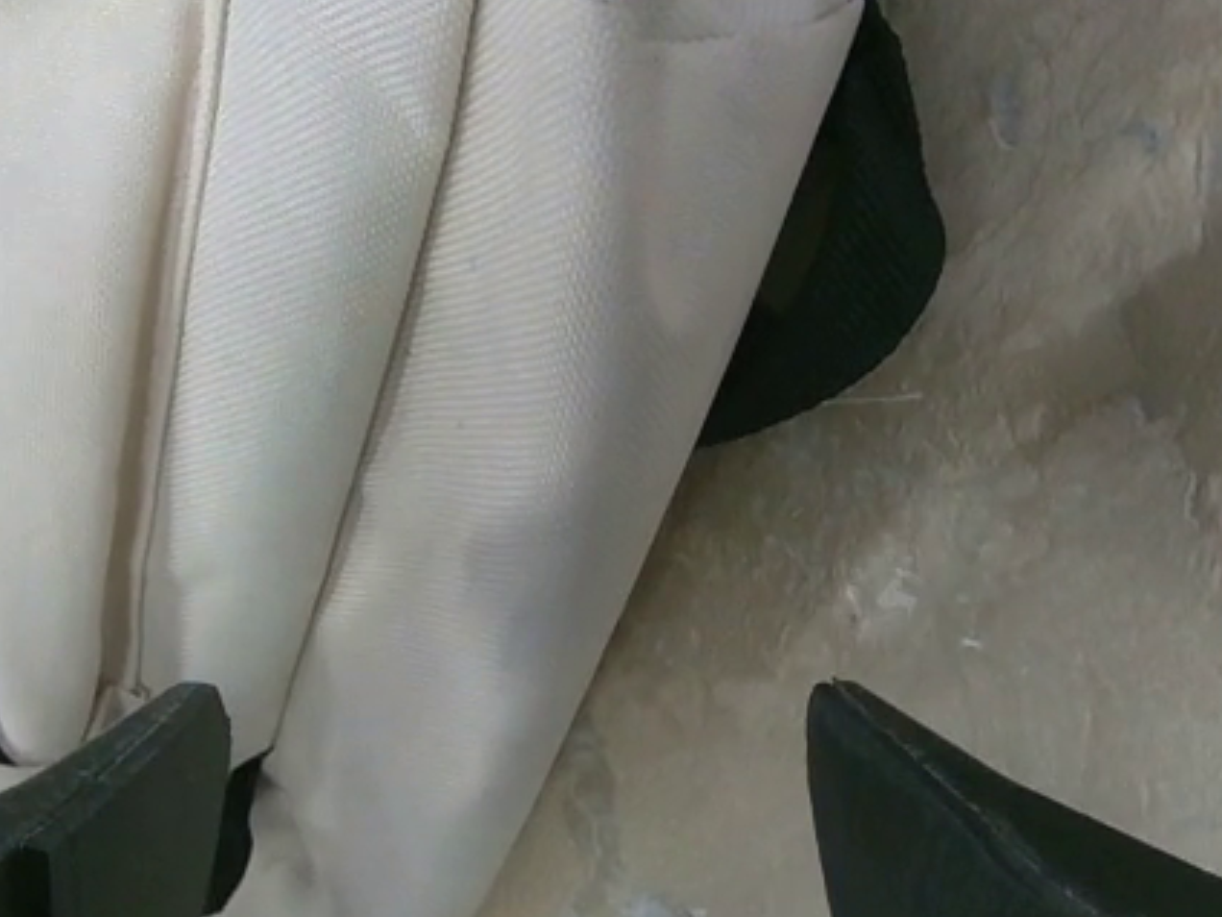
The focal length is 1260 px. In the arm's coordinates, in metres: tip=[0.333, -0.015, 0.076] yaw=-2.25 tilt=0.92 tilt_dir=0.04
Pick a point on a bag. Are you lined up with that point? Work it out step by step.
Bag: at (134, 232)
Where the gripper would land, going straight down: (791, 593)
Offset right in the picture ≈ -0.052 m
Offset up in the picture ≈ 0.055 m
Picture right, in the arm's axes = (cos(yaw), sin(yaw)) = (cos(-2.25), sin(-2.25)) = (-0.628, -0.778)
Picture up, in the arm's axes = (-sin(yaw), cos(yaw)) = (0.778, -0.628)
Move = offset right × picture right + offset up × picture up = -0.052 × (-0.628, -0.778) + 0.055 × (0.778, -0.628) = (0.075, 0.006) m
New position = tip + move = (0.333, -0.015) + (0.075, 0.006) = (0.408, -0.009) m
Length of the move = √(0.075² + 0.006²) = 0.075 m
Lined up (within 0.02 m)? 0.075 ≥ 0.02, so no
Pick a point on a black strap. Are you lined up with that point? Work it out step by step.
Black strap: at (848, 284)
Where the gripper would land, going straight down: (791, 593)
Offset right in the picture ≈ 0.019 m
Offset up in the picture ≈ 0.048 m
Picture right, in the arm's axes = (cos(yaw), sin(yaw)) = (cos(-2.25), sin(-2.25)) = (-0.628, -0.778)
Picture up, in the arm's axes = (-sin(yaw), cos(yaw)) = (0.778, -0.628)
Move = offset right × picture right + offset up × picture up = 0.019 × (-0.628, -0.778) + 0.048 × (0.778, -0.628) = (0.025, -0.045) m
New position = tip + move = (0.333, -0.015) + (0.025, -0.045) = (0.358, -0.060) m
Length of the move = √(0.025² + (-0.045)²) = 0.051 m
Lined up (within 0.02 m)? 0.051 ≥ 0.02, so no
